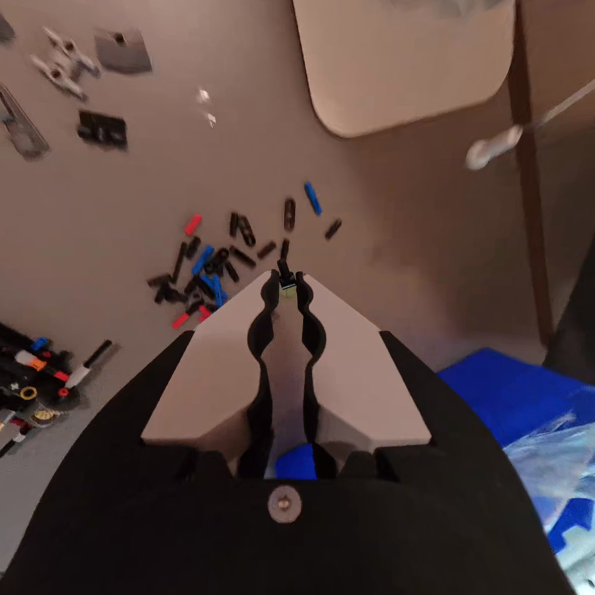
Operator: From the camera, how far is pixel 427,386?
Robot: 77 mm
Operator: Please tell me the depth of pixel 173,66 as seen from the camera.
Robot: 178 mm
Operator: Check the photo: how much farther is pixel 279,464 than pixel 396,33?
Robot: 77 mm
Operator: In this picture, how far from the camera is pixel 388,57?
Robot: 211 mm
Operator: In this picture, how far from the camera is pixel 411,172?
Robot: 245 mm
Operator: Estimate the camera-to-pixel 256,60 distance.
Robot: 191 mm
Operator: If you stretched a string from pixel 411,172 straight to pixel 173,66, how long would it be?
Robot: 186 mm
